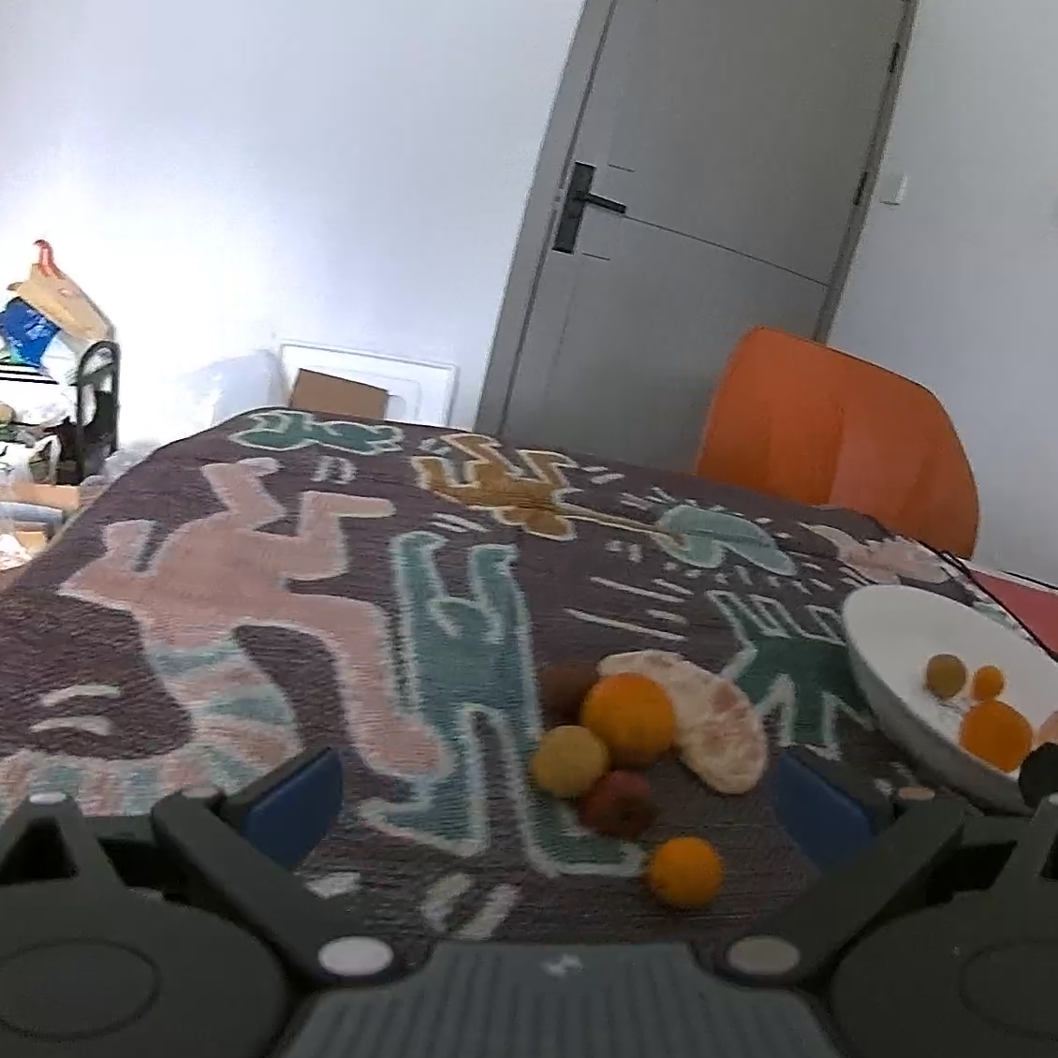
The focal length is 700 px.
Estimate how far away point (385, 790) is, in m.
0.227
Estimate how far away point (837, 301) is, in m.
1.727
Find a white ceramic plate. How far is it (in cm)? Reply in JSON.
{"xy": [894, 627], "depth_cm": 40.2}
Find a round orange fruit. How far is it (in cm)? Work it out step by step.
Pixel: (624, 708)
Edge pixels: (600, 681), (663, 753)
Span in pixels = sqrt((663 - 600)^2 + (753 - 681)^2) = 96 px
Actual span ≈ 3.8 cm
Depth = focal length * actual span / span in pixels = 700 * 3.8 / 96 = 27.7 cm
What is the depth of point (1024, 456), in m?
1.076
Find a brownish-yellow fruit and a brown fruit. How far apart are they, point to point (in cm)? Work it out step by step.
Brownish-yellow fruit: at (571, 758), depth ≈ 24.0 cm
Brown fruit: at (618, 805), depth ≈ 23.1 cm
Offset in the image plane ≈ 2.2 cm
Depth offset = 24.0 - 23.1 = 0.9 cm
Distance = sqrt(offset in the image plane^2 + depth offset^2) = sqrt(2.2^2 + 0.9^2) = 2.4 cm
